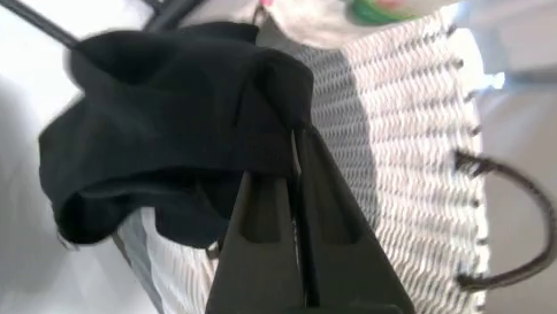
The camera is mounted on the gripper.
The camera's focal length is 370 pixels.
If you measured from the camera, would the spot at (x=45, y=219) or the spot at (x=468, y=261) be closer?
The spot at (x=468, y=261)
How far does the spot at (x=151, y=16) lie from the point of view of this shot?
637 mm
Say the depth of the spot at (x=521, y=96).
1086 mm
What's the depth to the spot at (x=48, y=217)?
572 mm
